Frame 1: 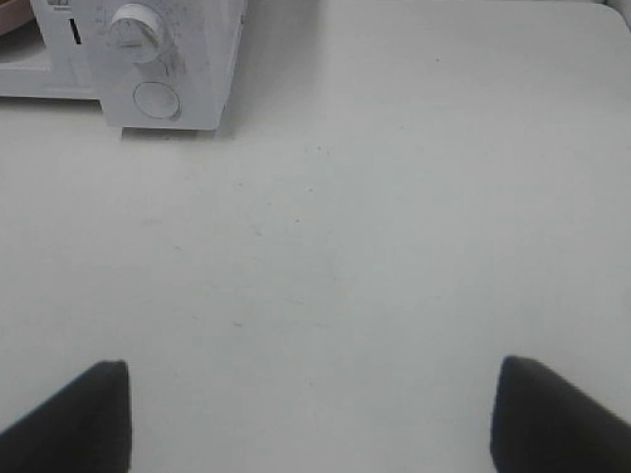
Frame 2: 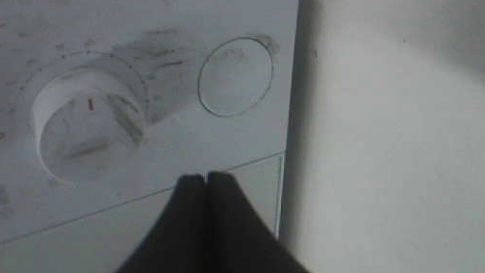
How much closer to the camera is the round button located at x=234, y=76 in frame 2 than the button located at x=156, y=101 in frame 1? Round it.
30 cm

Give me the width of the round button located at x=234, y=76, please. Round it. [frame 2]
4 cm

